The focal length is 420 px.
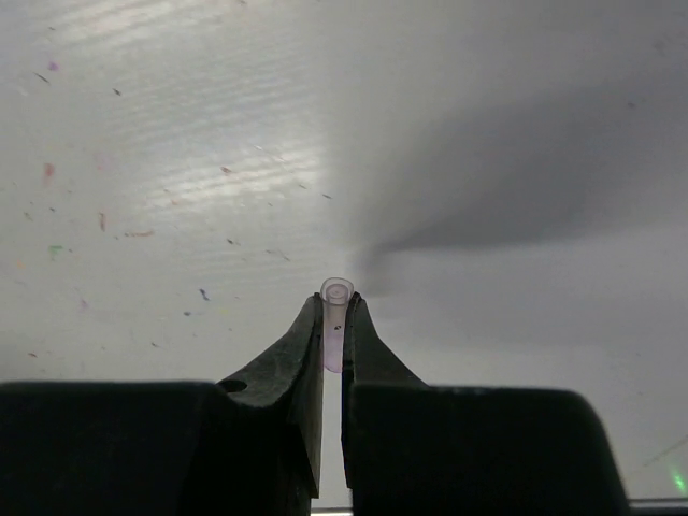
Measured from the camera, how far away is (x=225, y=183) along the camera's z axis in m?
0.163

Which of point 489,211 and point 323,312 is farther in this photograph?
point 489,211

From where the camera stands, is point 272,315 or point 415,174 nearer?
point 415,174

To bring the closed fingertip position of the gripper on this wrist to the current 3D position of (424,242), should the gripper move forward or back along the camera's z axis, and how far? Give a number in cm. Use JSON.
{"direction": "forward", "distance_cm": 1.9}

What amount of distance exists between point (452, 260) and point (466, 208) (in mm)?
24

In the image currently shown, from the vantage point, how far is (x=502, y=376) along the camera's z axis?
203mm

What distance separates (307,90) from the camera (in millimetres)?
142

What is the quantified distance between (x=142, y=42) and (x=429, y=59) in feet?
0.310

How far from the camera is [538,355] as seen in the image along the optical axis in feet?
0.635

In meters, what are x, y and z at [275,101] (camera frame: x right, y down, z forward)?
(-0.026, -0.053, 0.145)

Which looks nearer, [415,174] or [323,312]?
[323,312]

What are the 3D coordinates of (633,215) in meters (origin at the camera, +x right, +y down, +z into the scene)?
(0.104, -0.015, 0.155)

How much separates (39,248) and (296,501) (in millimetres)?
178

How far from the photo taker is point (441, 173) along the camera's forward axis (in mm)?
153

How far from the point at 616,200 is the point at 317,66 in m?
0.116

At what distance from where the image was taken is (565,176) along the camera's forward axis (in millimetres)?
150

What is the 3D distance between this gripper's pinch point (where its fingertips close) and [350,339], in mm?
46

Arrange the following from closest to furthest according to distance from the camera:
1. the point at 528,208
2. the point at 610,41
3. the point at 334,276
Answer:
the point at 610,41 → the point at 528,208 → the point at 334,276

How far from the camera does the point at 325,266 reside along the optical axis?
17.9 cm

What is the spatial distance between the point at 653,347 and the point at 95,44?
0.823 feet

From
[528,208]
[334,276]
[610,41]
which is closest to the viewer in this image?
[610,41]

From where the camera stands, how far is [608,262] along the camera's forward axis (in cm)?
16.6

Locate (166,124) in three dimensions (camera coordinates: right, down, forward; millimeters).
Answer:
(-68, -48, 153)

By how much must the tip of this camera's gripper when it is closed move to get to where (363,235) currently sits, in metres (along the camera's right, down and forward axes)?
(0.010, -0.026, 0.020)

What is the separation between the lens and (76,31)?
0.139 m

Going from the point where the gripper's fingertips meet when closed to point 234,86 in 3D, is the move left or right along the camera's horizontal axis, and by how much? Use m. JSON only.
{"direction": "left", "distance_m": 0.035}

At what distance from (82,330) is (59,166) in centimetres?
8.9
